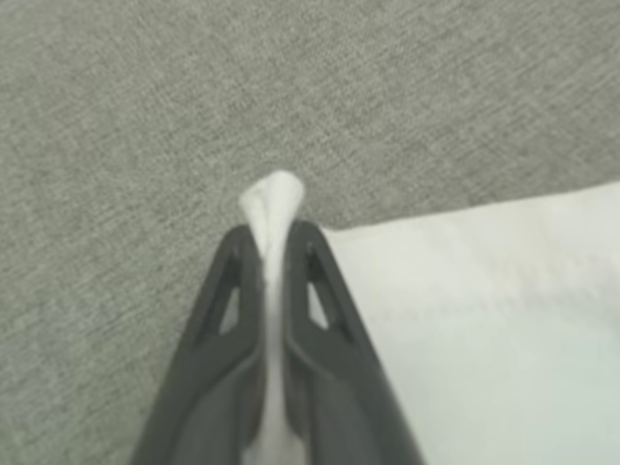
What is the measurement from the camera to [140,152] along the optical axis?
6.00 inches

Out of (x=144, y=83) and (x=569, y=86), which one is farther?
(x=144, y=83)

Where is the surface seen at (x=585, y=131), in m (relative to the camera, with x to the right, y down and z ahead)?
(0.055, -0.020, 0.133)

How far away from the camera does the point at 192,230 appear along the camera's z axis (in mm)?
140

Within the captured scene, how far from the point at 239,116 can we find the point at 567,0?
0.079 m

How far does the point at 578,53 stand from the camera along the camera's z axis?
0.142 meters

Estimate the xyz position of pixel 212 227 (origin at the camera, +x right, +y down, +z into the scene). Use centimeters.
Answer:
(-2.1, -0.1, 13.9)

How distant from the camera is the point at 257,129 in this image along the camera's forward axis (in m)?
0.149

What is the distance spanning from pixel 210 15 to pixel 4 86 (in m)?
0.058

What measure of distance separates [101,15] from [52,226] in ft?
0.212

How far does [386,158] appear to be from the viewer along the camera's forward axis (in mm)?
139

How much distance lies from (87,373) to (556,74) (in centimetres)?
11.4

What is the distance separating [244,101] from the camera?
6.03 inches

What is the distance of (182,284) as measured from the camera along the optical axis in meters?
0.135

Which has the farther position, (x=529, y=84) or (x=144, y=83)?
(x=144, y=83)

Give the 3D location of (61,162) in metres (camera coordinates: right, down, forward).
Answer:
(-0.059, -0.017, 0.155)

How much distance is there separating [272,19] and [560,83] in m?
0.070

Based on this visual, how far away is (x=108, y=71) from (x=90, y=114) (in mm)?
14

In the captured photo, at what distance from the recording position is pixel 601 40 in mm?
142

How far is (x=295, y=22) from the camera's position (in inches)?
6.34
